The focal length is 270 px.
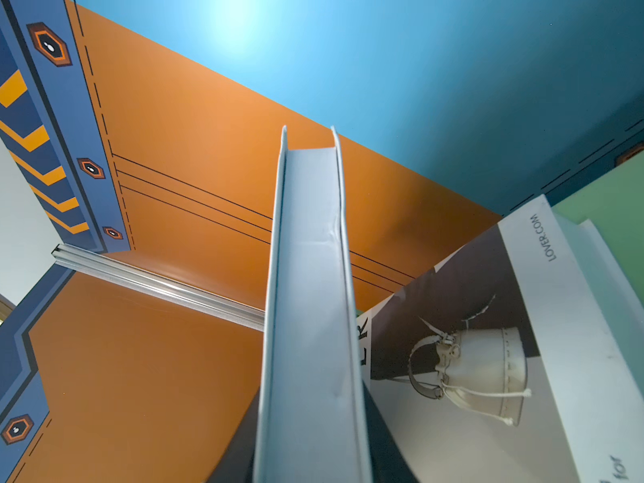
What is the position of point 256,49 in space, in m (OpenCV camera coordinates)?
(-0.071, -0.195, 0.286)

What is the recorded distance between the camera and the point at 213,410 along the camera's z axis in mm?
672

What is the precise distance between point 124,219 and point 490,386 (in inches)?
26.21

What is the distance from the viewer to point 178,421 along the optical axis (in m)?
0.63

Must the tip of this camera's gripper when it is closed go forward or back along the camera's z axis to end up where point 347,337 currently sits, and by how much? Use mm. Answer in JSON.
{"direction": "back", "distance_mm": 18}

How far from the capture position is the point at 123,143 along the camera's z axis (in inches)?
15.99

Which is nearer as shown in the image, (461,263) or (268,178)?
(461,263)

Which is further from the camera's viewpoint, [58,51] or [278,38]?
[58,51]

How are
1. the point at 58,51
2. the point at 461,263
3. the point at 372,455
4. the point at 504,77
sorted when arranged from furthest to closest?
the point at 58,51 → the point at 504,77 → the point at 461,263 → the point at 372,455

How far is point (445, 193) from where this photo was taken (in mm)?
394

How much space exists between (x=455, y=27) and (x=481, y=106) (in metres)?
0.09

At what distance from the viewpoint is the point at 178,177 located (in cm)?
44.7

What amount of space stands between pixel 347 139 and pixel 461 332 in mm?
251

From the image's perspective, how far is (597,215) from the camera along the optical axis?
18.1 centimetres

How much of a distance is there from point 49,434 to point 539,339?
0.84m

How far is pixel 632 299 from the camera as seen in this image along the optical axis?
5.92 inches

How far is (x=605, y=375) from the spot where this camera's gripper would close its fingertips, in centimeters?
12.6

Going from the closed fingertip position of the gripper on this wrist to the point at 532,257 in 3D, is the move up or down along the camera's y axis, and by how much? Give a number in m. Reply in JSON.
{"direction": "up", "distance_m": 0.039}

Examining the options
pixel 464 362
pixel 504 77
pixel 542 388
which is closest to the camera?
pixel 542 388

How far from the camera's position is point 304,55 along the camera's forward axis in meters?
0.28

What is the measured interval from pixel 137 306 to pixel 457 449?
789 millimetres

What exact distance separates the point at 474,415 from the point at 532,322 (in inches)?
2.44

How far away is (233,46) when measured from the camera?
28.5cm

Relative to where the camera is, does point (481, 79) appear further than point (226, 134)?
No

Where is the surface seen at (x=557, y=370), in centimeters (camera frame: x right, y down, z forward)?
(11.2, 5.8, 13.6)

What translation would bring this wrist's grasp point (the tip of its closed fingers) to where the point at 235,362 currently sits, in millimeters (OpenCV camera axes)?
(-234, 262, 649)

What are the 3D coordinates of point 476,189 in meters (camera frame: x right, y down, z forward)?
(0.212, -0.067, 0.382)
